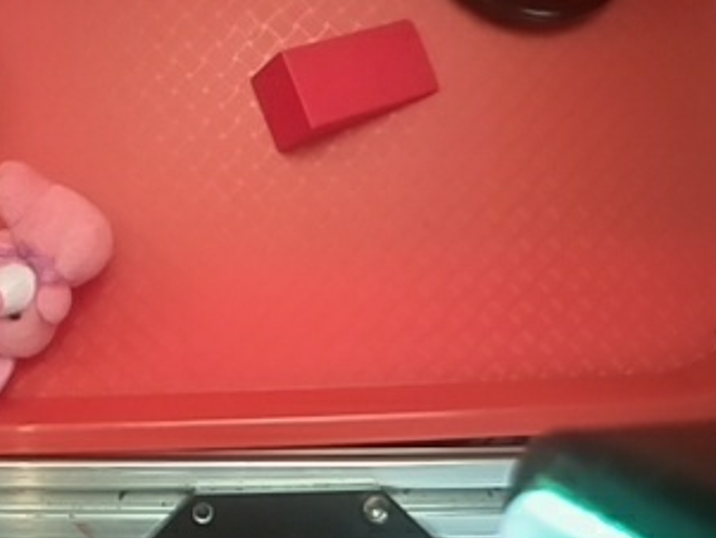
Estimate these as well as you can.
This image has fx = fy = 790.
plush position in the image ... <13, 293>
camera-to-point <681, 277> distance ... 32.5 centimetres
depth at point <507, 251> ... 31.2 centimetres
